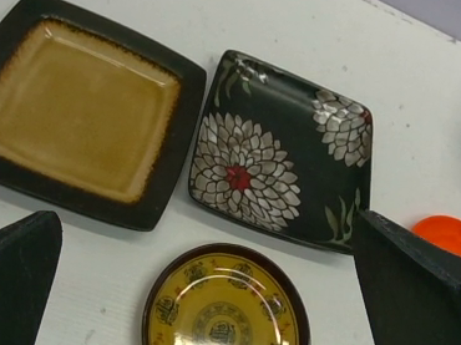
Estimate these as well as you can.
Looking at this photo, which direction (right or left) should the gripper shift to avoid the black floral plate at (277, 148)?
Left.
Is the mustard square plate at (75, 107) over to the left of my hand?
Yes.
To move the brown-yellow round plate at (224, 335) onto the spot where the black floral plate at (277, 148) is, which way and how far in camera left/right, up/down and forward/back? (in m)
Right 0.054 m, up 0.160 m, forward 0.096 m.
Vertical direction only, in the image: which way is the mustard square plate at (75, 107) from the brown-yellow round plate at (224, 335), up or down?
Up.
